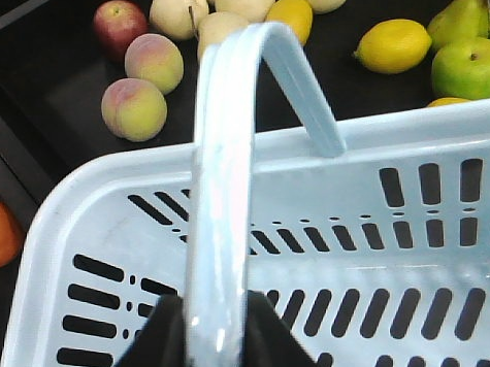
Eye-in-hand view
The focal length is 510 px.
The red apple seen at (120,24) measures 2.7 inches across.
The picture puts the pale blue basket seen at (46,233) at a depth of 10.3 inches.
